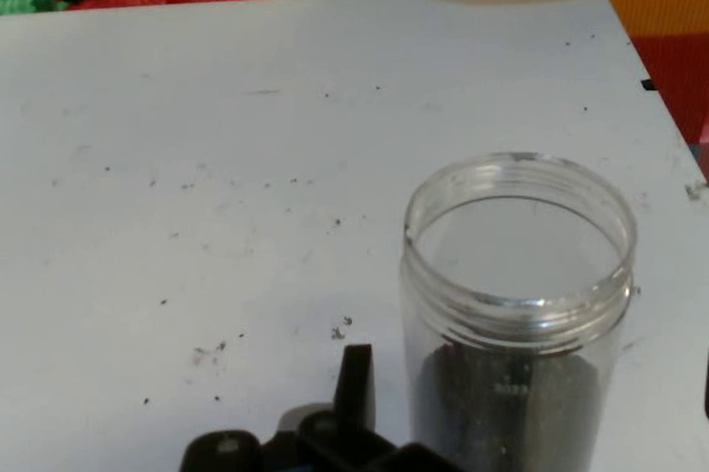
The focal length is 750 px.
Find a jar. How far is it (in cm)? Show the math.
Position in the image: (516, 274)
Opposite edges: (403, 312), (619, 329)
Size in pixels = √((619 − 403)² + (329 − 312)²) = 217 px
Actual size ≈ 5.9 cm
Depth = focal length × actual size / size in pixels = 750 × 5.9 / 217 = 20.4 cm
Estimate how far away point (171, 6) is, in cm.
70.3
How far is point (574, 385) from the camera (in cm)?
20.4
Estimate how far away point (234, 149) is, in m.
0.534
